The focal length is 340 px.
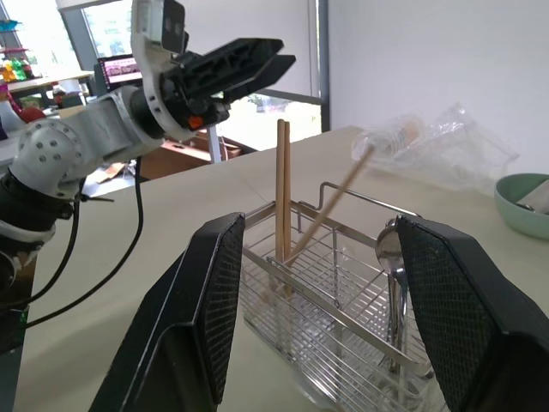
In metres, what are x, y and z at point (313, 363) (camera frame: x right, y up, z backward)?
(0.042, -0.154, -0.329)

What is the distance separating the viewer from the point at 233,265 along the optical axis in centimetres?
8.2

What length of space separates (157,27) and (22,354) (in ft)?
1.282

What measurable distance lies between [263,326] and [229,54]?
283 mm

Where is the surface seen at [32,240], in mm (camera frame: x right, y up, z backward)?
(-211, -31, -297)

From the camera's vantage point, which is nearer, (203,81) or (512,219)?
(203,81)

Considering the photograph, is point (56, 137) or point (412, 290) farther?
point (56, 137)

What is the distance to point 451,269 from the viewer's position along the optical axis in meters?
0.069

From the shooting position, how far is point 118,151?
0.294 metres

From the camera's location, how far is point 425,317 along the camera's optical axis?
0.260 feet

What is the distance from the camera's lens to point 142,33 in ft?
0.817

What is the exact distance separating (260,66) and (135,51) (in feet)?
0.313

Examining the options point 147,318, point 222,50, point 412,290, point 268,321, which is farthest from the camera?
point 268,321

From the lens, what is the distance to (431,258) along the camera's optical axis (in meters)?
0.078

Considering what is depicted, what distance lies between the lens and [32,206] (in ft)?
0.930

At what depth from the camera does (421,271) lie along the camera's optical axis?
83 millimetres

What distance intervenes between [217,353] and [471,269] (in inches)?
2.07

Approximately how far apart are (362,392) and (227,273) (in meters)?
0.266

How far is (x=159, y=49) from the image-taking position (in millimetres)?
262

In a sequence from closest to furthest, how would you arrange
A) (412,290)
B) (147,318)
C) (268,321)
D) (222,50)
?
(147,318), (412,290), (222,50), (268,321)

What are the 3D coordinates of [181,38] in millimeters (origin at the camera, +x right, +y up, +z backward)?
(-71, 135, -271)

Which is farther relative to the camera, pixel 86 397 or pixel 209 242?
pixel 86 397

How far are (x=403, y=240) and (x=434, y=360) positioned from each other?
0.032 metres
